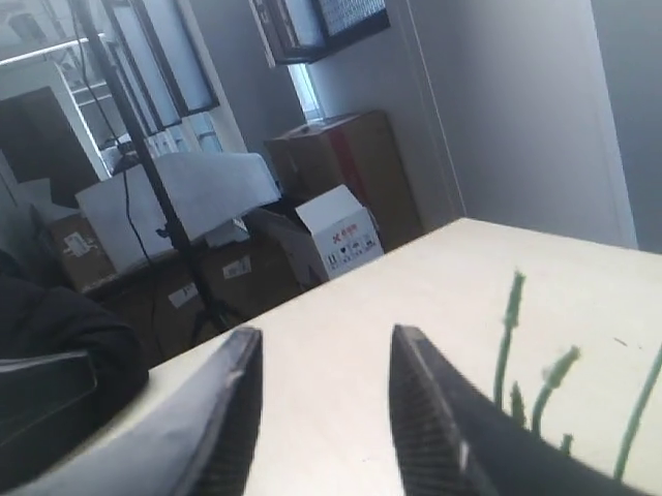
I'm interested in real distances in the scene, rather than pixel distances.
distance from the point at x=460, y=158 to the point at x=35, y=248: 196.8 cm.
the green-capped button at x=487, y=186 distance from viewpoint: Green-capped button not found.
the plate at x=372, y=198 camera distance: Not found.
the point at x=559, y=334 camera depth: 50.3 cm.
